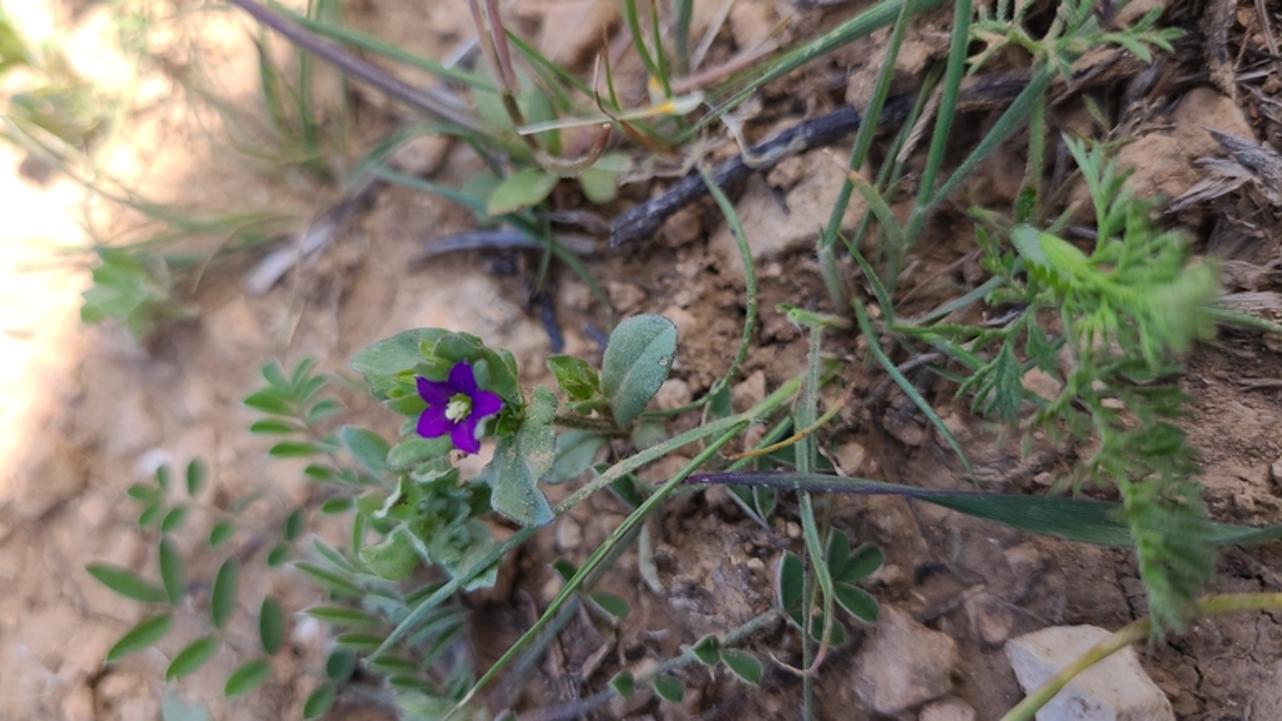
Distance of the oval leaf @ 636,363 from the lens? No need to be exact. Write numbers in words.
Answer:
One hundred fourteen millimetres.
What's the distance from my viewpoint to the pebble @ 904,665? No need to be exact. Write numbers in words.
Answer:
One hundred thirteen millimetres.
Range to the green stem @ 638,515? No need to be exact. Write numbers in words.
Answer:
One hundred ten millimetres.
